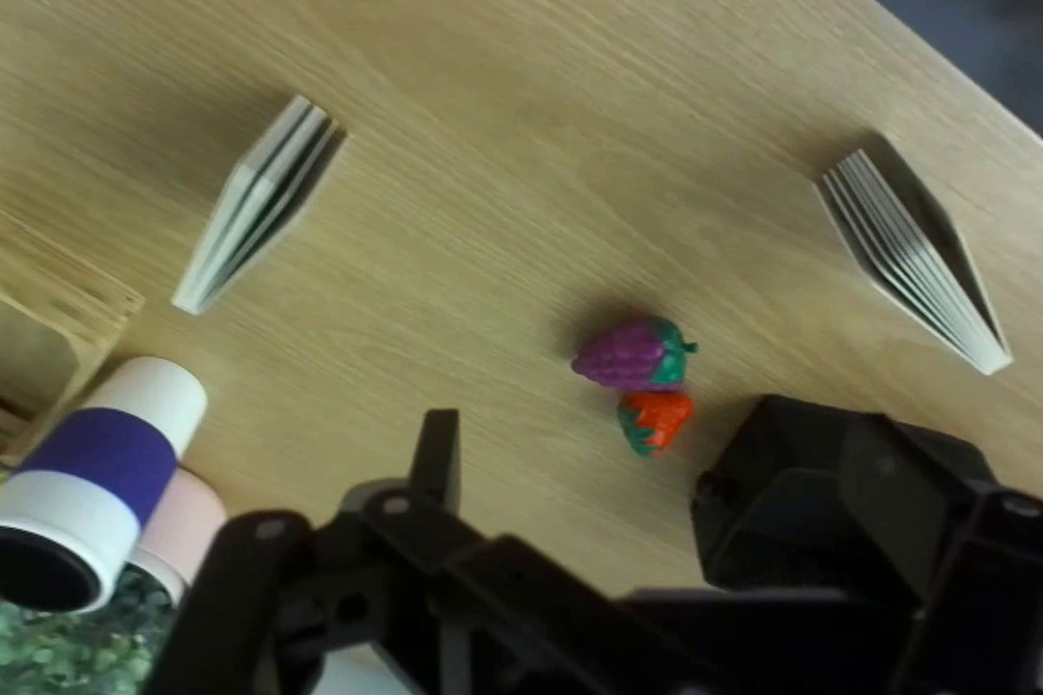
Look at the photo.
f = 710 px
| dist the purple toy fruit located at column 634, row 360 to the book located at column 281, row 167 | 23 cm |
| grip width for the purple toy fruit | 4 cm |
| the toy strawberry located at column 655, row 413-the book located at column 281, row 167 closer to camera | the book |
